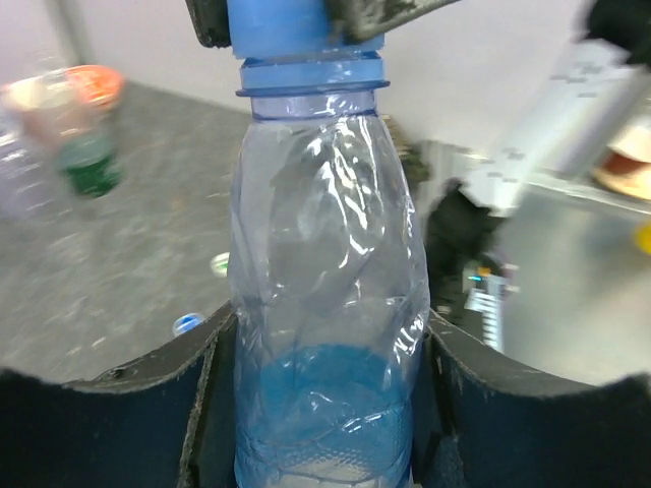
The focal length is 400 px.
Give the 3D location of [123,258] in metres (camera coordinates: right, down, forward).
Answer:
(-0.280, 0.018, 0.532)

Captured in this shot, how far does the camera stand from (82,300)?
489mm

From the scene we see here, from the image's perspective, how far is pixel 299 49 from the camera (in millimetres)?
73

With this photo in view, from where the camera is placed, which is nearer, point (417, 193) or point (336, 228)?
point (336, 228)

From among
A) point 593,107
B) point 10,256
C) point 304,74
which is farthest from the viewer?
point 10,256

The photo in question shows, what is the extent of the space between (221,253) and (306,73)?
1.675ft

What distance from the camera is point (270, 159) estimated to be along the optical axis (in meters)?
0.082

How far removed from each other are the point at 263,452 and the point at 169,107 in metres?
0.785

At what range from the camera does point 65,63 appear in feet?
2.615

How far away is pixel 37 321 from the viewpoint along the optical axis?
18.29 inches

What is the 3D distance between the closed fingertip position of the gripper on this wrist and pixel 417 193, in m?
0.574

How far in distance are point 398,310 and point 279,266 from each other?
2.7 centimetres

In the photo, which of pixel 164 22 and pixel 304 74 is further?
pixel 164 22

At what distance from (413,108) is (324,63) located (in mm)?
733

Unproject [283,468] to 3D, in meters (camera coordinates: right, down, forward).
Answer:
(-0.010, 0.048, 0.085)

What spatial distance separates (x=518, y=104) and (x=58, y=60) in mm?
882

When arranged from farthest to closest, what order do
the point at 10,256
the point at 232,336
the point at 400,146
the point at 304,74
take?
the point at 400,146
the point at 10,256
the point at 232,336
the point at 304,74

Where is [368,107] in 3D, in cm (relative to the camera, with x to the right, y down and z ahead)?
(0.8, -2.9, 8.3)

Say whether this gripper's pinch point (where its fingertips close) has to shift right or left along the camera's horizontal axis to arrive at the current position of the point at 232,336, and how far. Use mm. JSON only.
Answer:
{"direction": "left", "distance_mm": 22}

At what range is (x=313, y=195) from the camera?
3.20 inches

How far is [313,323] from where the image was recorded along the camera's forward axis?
8.1cm

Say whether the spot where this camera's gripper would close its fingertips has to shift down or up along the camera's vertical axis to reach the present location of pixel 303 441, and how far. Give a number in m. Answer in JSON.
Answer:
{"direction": "down", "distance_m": 0.023}

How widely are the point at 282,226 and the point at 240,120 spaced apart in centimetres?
72.4

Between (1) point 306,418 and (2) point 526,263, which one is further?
(2) point 526,263

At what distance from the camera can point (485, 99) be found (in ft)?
2.330

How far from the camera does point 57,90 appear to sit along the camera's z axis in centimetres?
55.5

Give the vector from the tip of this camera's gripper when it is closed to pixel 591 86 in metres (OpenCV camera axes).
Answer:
(0.259, -0.175, 0.240)
